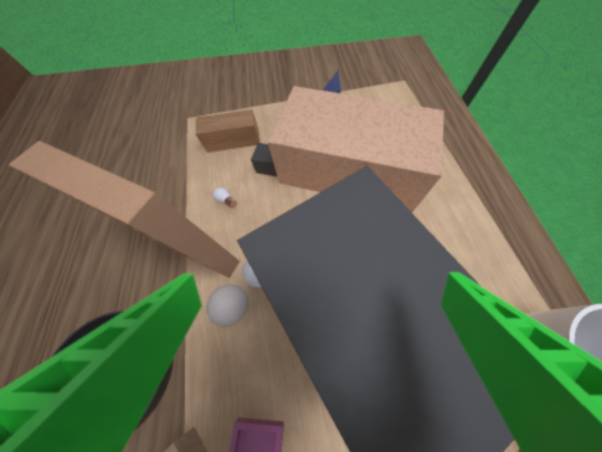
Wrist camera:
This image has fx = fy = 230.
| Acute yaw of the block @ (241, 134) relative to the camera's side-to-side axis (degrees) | 9 |
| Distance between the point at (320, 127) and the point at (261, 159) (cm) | 10.9 |
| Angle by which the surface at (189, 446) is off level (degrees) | 90 |
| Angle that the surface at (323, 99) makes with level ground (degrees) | 0 |
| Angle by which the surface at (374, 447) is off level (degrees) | 0 |
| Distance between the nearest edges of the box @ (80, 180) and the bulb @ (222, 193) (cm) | 6.2 |
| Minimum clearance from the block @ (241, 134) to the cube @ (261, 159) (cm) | 2.8 |
